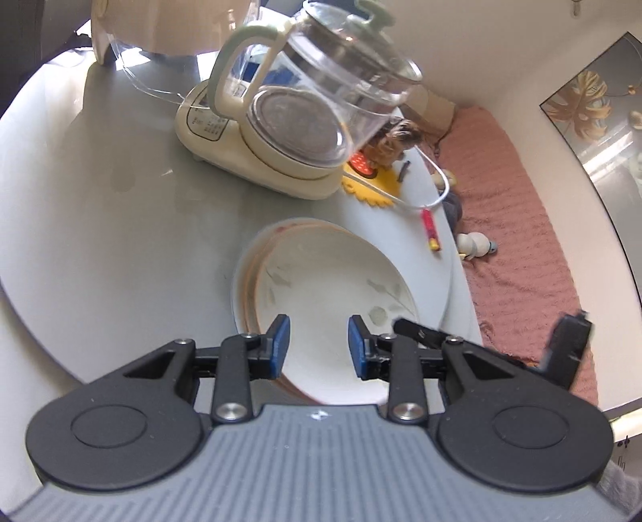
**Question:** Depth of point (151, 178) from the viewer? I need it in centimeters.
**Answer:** Point (151, 178) sits about 28.9 cm away.

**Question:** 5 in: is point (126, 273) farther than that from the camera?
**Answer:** yes

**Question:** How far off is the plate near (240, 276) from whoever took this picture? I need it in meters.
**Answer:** It's about 0.261 m away.

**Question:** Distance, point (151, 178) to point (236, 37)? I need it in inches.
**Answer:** Estimated: 6.7 in.

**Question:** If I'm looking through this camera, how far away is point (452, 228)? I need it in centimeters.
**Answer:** I'd say 129.7 cm.

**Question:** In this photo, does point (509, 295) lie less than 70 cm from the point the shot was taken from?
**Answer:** no

